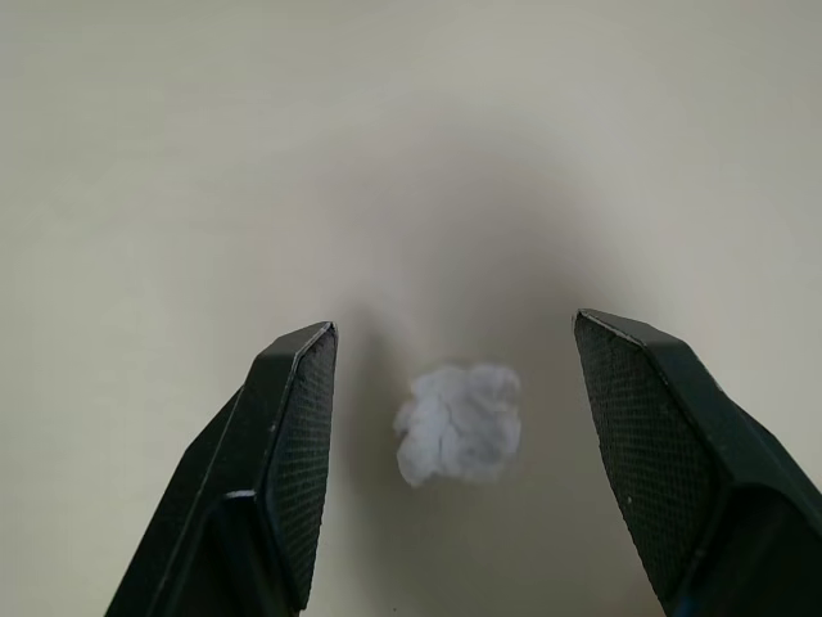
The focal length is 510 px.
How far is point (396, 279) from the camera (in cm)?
13.9
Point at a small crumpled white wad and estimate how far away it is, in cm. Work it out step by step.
Location: (461, 422)
Edge pixels: (393, 427), (520, 422)
Size in pixels = sqrt((520 - 393)^2 + (427 - 422)^2) = 127 px
True size ≈ 3.2 cm
Depth = focal length * true size / size in pixels = 510 * 3.2 / 127 = 12.9 cm
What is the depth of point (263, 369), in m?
0.072
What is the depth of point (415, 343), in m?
0.132
